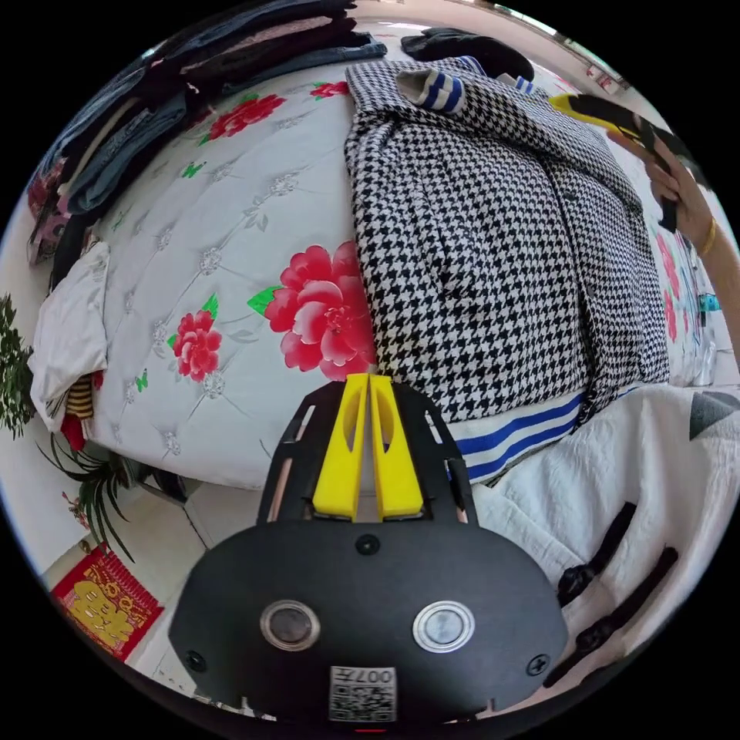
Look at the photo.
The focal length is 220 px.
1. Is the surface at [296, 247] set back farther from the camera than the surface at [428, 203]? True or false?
True.
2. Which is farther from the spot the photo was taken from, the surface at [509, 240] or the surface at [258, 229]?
The surface at [258, 229].
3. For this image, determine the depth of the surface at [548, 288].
20.6 cm.
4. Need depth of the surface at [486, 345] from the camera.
21.0 cm.
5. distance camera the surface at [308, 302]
25.5 cm.
